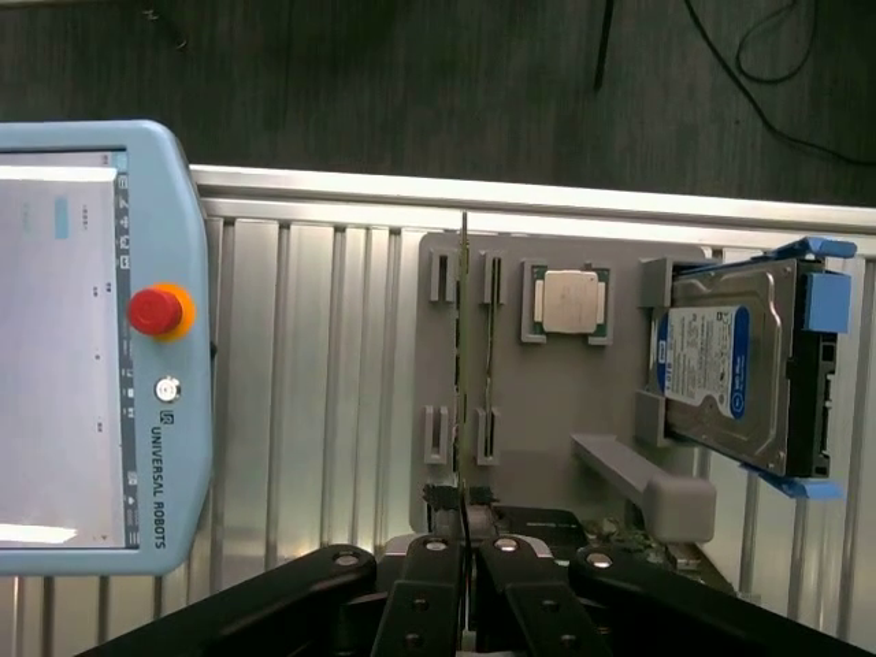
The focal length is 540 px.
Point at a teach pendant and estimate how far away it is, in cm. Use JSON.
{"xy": [82, 356], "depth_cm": 34.9}
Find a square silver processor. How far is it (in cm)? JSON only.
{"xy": [571, 303], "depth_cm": 37.5}
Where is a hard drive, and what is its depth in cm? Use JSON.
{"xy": [719, 362], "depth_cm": 29.8}
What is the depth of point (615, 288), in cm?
38.9
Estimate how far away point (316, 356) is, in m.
0.39
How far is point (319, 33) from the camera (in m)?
1.22
